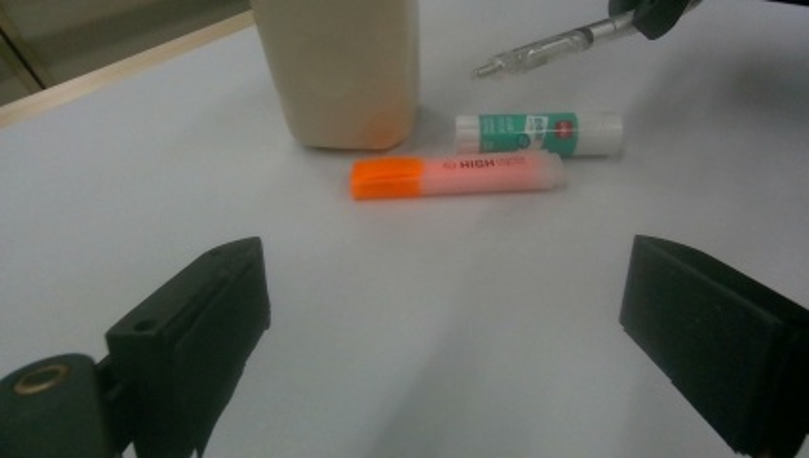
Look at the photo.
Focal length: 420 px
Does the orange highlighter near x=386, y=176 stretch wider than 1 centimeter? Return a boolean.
true
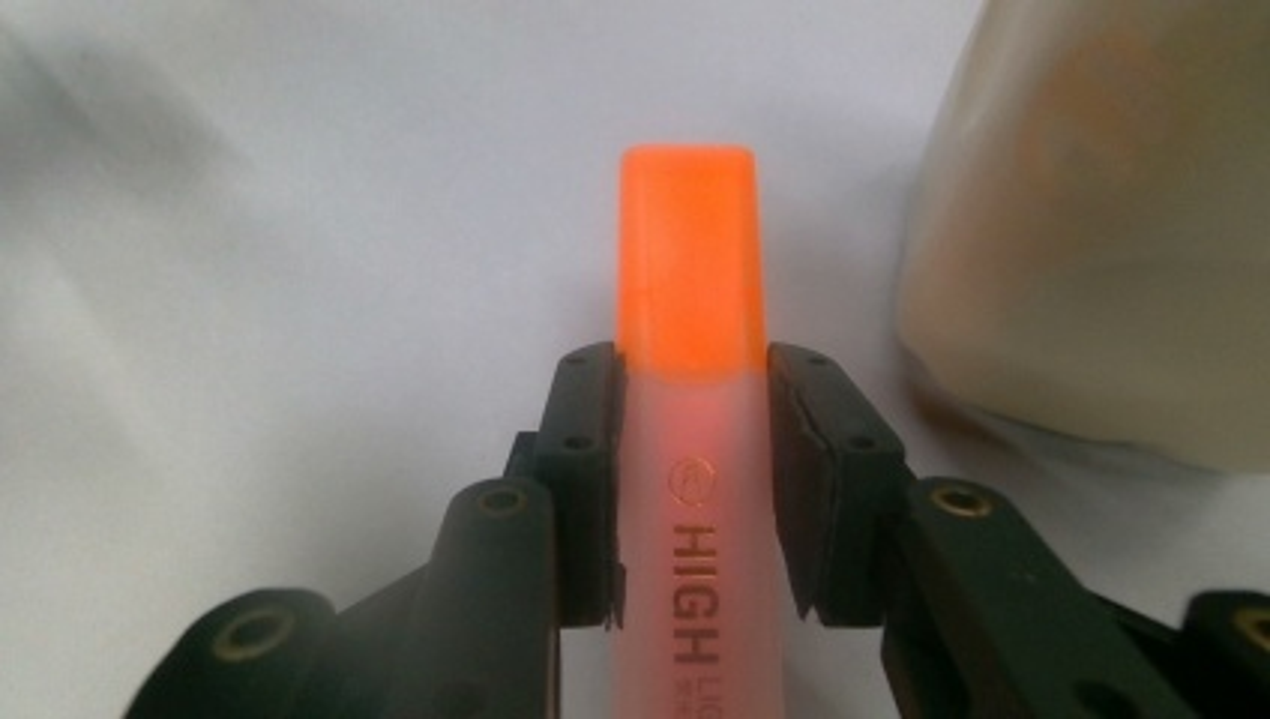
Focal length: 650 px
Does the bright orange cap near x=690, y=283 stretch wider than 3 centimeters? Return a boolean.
false
